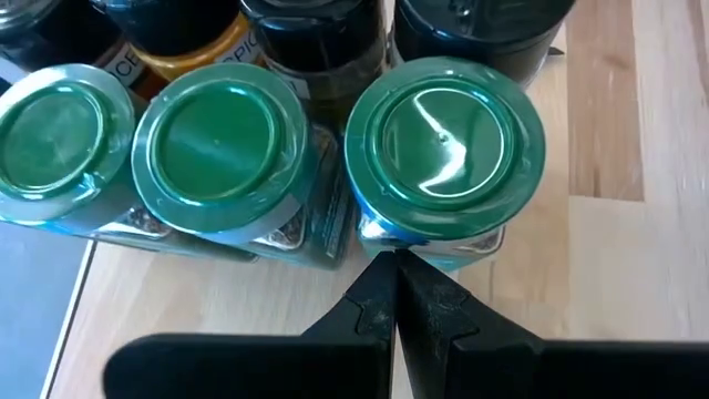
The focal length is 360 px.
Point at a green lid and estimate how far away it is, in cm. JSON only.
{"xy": [68, 114], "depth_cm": 9.1}
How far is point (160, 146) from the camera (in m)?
0.09
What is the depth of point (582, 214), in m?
0.22
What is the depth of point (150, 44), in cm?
11.0
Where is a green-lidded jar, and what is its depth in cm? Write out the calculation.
Location: (444, 139)
Endpoints: (346, 140), (537, 184)
Span in pixels = √((537 − 346)² + (184 − 140)²) = 196 px
Actual span ≈ 4.3 cm
Depth = focal length × actual span / span in pixels = 360 × 4.3 / 196 = 7.9 cm
